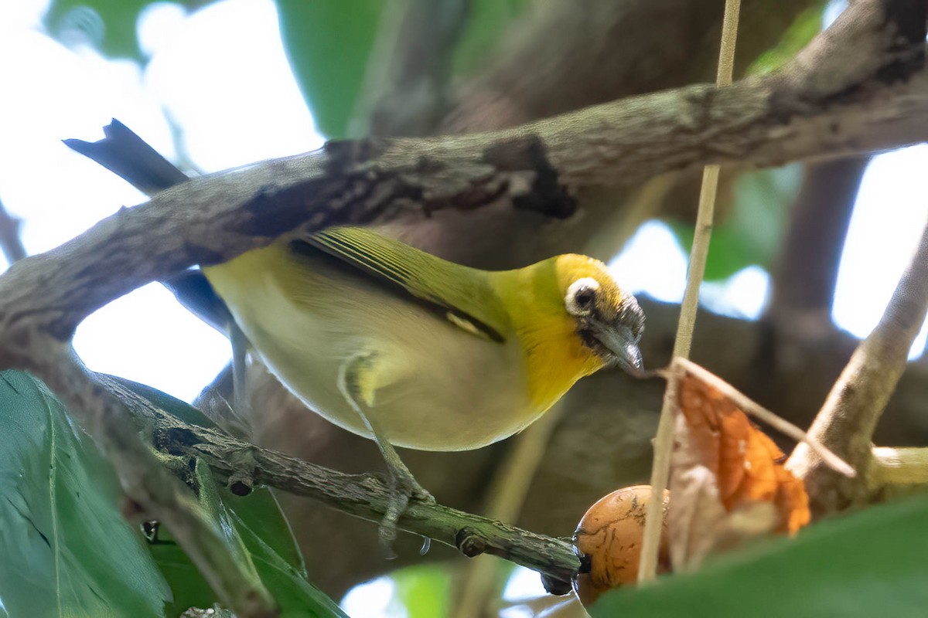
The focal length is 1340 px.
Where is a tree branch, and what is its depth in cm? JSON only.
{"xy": [346, 491], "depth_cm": 22.7}
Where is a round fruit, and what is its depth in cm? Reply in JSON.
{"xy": [615, 541], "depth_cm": 21.5}
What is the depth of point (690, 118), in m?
0.179
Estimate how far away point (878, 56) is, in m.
0.177
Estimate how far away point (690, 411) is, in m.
0.181
